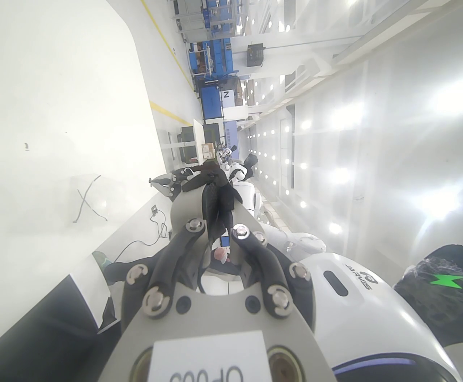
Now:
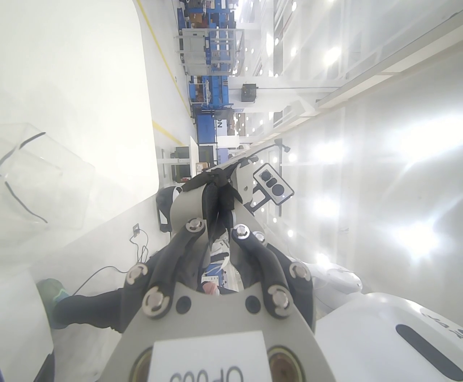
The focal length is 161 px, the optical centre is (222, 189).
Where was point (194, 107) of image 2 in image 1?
[197, 80]
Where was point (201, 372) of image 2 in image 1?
on the gripper
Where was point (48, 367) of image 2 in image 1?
[110, 305]
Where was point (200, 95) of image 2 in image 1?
[202, 65]
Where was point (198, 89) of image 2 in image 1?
[199, 58]
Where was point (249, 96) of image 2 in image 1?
[256, 59]
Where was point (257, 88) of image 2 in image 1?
[265, 48]
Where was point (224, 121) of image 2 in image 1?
[230, 90]
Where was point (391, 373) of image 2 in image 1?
hidden
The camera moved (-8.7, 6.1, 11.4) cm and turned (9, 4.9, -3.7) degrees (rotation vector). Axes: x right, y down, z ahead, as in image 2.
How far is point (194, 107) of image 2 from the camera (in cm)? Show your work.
Same point in image 1: (197, 80)
Lens distortion: small
Without the rotation = (197, 80) rotated by (-9, -4.9, 3.7) degrees = (191, 111)
Shift in y = 111 - 107 = 4 px, too small to triangulate
Depth by eye ~ 583.1 cm
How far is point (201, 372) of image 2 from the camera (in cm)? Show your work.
Same point in image 1: it moves with the camera, so can't triangulate
Depth by eye ~ 4.6 cm
